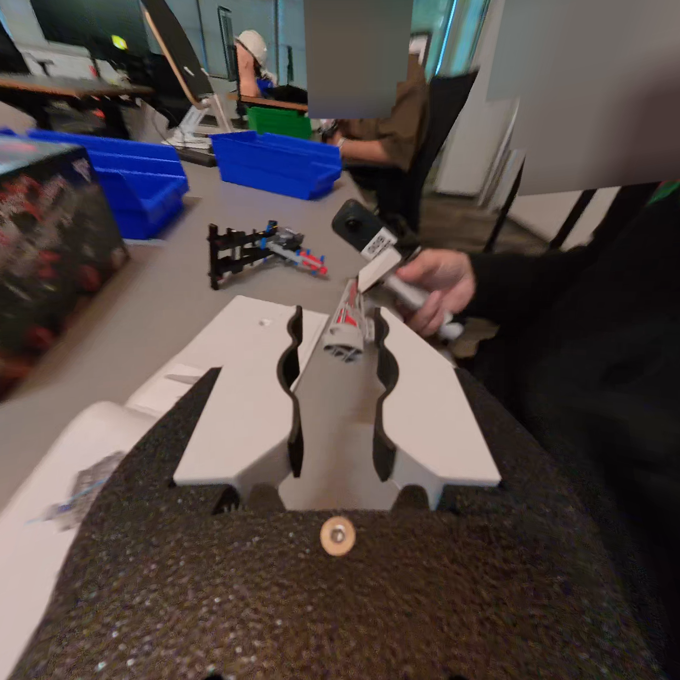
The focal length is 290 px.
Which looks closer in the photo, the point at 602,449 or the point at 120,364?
the point at 602,449

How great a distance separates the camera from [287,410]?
3.12 inches

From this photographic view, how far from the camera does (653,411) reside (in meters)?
0.19

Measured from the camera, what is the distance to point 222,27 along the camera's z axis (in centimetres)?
168.8

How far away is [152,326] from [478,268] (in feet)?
1.24

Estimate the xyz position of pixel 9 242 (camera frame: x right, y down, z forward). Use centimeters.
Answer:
(-28.0, -8.3, 24.2)

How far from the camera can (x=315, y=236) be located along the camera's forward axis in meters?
0.56

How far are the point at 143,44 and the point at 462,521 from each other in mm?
7516

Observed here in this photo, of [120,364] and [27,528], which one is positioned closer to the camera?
[27,528]

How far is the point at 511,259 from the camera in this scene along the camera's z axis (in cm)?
33.2

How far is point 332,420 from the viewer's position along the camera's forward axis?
0.841ft

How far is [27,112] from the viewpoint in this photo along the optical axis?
7.620 feet

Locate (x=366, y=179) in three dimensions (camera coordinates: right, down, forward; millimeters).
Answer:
(107, -644, 1141)

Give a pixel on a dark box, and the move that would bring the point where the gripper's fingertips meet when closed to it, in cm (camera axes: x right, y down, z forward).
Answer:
[47, 258], offset (-28.6, -6.6, 12.6)

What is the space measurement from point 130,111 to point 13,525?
14.362 feet

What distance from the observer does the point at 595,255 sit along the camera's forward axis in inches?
11.86

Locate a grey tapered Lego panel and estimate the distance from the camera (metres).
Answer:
[344, 323], 0.182 metres

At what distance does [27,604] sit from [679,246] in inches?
18.42

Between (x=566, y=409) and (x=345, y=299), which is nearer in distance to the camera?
(x=345, y=299)
